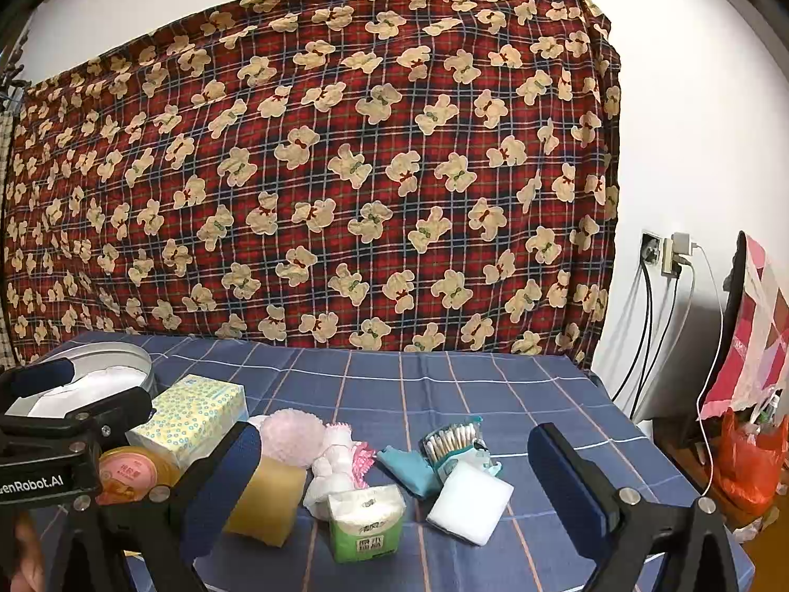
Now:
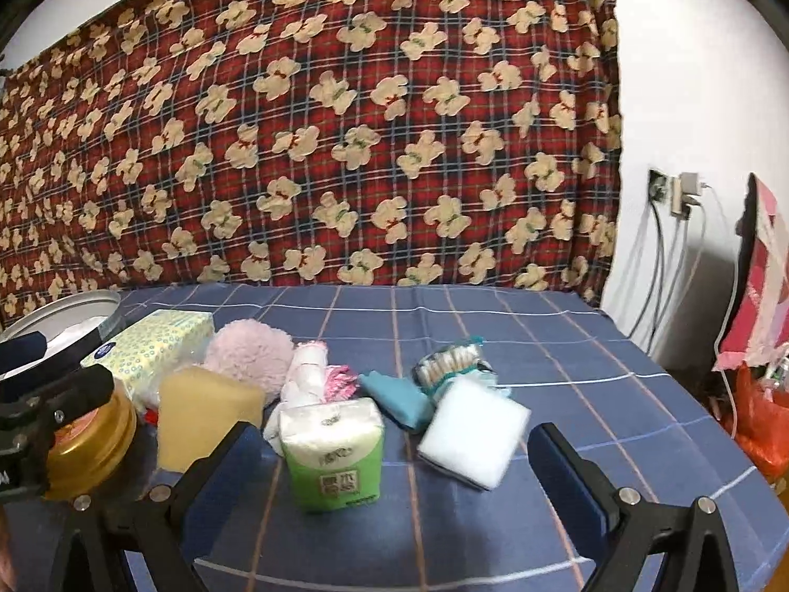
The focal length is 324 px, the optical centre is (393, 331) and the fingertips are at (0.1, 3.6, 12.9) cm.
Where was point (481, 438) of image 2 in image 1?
[476, 509]
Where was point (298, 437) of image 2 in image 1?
[346, 516]
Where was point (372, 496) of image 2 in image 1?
[392, 550]
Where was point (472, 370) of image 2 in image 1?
[470, 449]
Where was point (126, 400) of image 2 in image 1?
[176, 466]
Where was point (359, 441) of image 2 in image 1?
[388, 517]
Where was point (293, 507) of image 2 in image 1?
[329, 558]
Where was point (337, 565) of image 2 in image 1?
out of view
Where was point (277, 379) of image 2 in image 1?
[311, 457]
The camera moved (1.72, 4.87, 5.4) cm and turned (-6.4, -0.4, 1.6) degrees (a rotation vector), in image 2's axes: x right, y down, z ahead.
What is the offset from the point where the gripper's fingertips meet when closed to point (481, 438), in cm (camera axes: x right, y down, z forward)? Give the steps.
Match in image 1: (476, 509)
Lens distortion: too large to triangulate
Depth ~ 17.7 cm
Right of the camera ~ 5.1 cm
Down from the camera ~ 6.2 cm
Offset = (right, down, depth) - fingertips = (5.1, 6.2, 17.7) - (0.1, 3.6, 12.9) = (5.0, 2.6, 4.8) cm
Is that point where the fingertips would close? no
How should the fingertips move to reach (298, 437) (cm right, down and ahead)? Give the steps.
Match in image 1: (346, 516)
Lens distortion: significant, but it mostly cancels in the depth
Without the rotation = (346, 516) rotated by (6.4, 0.4, -1.6) degrees = (355, 472)
Shift in x = 355 - 298 = 57 px
Pixels from centre = 355 - 393 = -38 px
Depth = (focal length * move right - pixels from centre * move ahead) / shift = (324 * 1.72 - (-38) * 5.4) / 57 = (557.28 - (-205.2)) / 57 = 762.48 / 57 = 13.4 cm
Right of the camera ~ -4.2 cm
Down from the camera ~ 4.7 cm
Offset = (right, down, depth) - fingertips = (-4.2, 4.7, 13.4) - (0.1, 3.6, 12.9) = (-4.3, 1.1, 0.5) cm
Is that point where the fingertips would close? maybe
